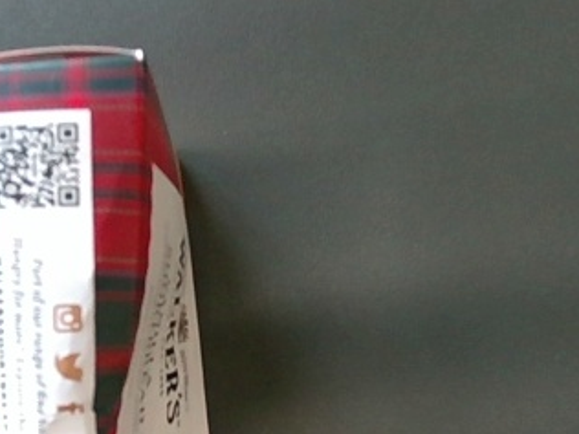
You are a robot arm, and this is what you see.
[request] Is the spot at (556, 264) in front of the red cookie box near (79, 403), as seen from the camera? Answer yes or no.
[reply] No.
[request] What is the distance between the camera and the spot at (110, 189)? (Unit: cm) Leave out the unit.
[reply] 11.3
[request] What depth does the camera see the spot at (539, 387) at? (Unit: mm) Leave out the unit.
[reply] 230
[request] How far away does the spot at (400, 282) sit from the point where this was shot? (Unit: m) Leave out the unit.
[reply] 0.230
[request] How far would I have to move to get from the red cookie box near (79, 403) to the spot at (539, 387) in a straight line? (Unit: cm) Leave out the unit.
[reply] 16.6
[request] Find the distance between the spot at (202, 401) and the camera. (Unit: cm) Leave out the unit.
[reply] 21.0
